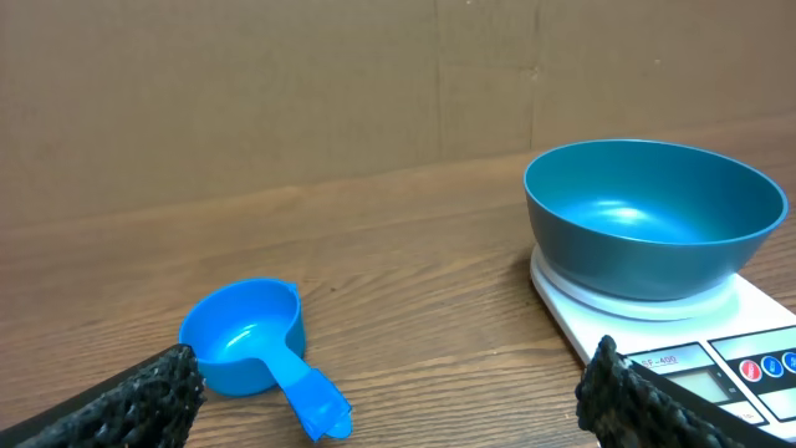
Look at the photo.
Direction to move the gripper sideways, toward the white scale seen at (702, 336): right.
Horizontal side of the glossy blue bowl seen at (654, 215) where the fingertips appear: left
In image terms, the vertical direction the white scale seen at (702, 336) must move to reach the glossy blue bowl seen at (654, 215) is up.
